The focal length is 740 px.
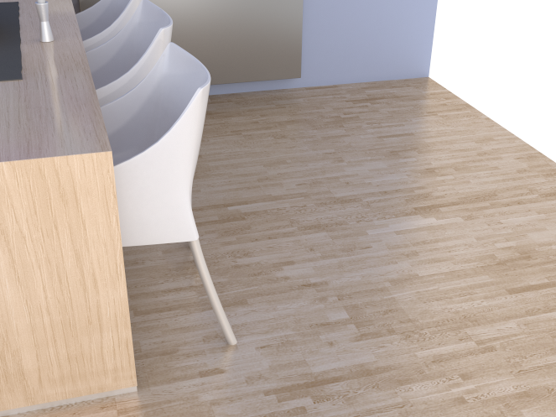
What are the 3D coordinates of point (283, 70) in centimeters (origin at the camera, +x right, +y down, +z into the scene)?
(3, -77, 418)

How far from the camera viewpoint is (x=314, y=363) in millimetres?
2153

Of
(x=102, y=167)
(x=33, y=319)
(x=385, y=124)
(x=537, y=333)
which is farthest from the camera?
(x=385, y=124)

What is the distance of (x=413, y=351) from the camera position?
2.21 metres

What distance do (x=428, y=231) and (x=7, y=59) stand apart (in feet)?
5.28

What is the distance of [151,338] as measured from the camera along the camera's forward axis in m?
2.25

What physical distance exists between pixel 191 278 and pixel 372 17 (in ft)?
7.64

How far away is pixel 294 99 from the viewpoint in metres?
4.16

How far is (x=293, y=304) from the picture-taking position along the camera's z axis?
2418mm

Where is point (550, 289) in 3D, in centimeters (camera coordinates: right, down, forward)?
(93, 27, 251)

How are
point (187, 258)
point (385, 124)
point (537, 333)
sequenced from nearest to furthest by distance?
point (537, 333), point (187, 258), point (385, 124)

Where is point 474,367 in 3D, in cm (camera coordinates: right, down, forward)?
(57, 46, 215)

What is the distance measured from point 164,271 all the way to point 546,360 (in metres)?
1.28

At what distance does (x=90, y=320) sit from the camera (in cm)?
189

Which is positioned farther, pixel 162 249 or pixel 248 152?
pixel 248 152

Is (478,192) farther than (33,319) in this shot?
Yes

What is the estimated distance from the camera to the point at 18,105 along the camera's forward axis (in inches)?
77.1

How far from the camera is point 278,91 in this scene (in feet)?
14.0

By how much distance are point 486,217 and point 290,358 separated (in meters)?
1.20

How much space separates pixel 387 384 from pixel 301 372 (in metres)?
0.25

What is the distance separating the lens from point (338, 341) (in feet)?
7.38

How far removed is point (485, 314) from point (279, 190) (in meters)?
1.10

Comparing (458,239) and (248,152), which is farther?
(248,152)
